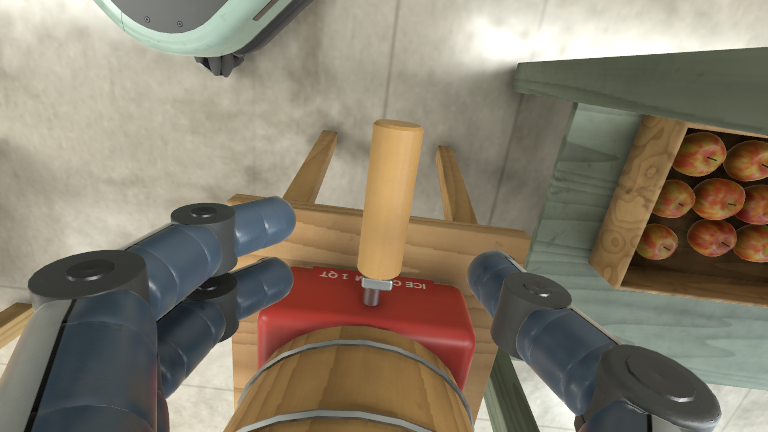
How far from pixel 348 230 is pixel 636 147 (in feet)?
1.877

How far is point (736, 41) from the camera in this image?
774mm

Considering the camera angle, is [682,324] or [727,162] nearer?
[727,162]

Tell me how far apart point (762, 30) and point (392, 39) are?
77.6cm

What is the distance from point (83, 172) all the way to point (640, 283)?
1277 millimetres

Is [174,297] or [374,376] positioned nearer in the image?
[174,297]

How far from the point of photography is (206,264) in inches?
3.54

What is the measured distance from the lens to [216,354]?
1126mm

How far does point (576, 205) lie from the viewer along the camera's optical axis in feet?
2.323

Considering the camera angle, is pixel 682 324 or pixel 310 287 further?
pixel 682 324

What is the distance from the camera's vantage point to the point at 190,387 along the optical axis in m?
1.180

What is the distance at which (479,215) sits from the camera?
934 millimetres

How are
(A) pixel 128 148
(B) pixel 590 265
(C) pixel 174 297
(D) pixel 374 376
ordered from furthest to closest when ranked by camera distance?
1. (A) pixel 128 148
2. (B) pixel 590 265
3. (D) pixel 374 376
4. (C) pixel 174 297

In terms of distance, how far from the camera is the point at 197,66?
2.688 ft

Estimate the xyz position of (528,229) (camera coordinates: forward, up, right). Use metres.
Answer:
(0.945, -0.035, 0.374)

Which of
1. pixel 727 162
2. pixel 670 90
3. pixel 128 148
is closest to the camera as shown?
pixel 670 90

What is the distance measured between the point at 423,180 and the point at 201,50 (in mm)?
535

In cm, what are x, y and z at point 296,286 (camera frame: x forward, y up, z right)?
(35.3, -6.8, -8.5)

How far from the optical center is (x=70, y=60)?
82.1 cm

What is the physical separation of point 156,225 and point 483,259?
106.0 cm

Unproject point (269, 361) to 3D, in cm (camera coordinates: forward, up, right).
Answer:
(31.2, -12.5, -9.8)

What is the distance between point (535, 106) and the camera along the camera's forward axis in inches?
32.78

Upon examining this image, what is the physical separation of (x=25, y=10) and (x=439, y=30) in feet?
2.929
